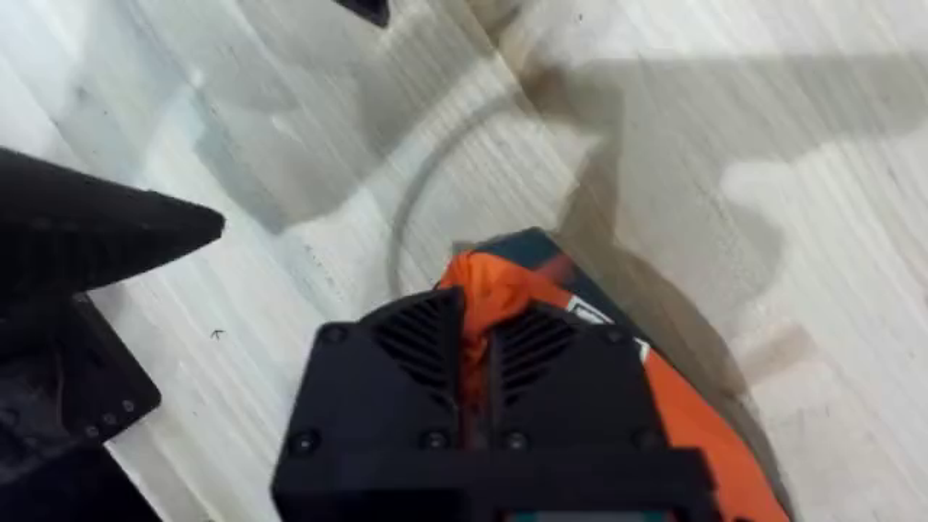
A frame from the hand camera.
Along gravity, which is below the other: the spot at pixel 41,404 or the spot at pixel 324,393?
the spot at pixel 41,404
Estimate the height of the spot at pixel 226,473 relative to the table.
0.000 m
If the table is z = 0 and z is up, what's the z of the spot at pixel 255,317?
0.000 m
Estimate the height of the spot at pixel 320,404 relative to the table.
0.154 m
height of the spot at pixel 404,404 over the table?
0.151 m
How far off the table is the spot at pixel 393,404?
0.152 m
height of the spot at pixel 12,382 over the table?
0.025 m
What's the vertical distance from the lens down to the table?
0.244 m
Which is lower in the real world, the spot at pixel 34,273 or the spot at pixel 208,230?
the spot at pixel 208,230
